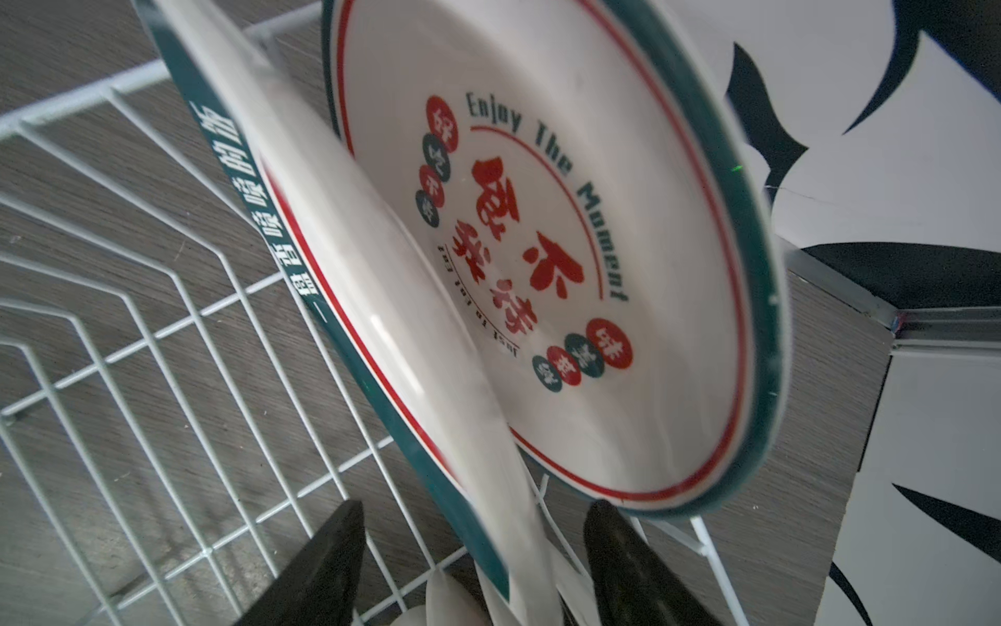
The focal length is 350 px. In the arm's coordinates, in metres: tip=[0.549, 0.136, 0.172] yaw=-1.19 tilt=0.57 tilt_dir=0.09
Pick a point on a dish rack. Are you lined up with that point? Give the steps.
Dish rack: pixel (127, 301)
Where the gripper would land: (444, 413)
Offset right in the picture ≈ -0.189 m
Offset up in the picture ≈ 0.066 m
Picture right, in the arm's axes = (cos(yaw), sin(yaw)) = (cos(-1.19), sin(-1.19)) = (0.372, -0.928)
Picture up, in the arm's axes = (-sin(yaw), cos(yaw)) = (0.928, 0.372)
Move = offset right · picture right + offset up · picture up = -0.189 · (0.372, -0.928) + 0.066 · (0.928, 0.372) = (-0.009, 0.200) m
New position = tip + move = (0.549, 0.136) + (-0.009, 0.200) = (0.540, 0.336) m
Length of the move = √((-0.009)² + 0.200²) = 0.200 m
Lined up (within 0.02 m)? 0.200 ≥ 0.02, so no
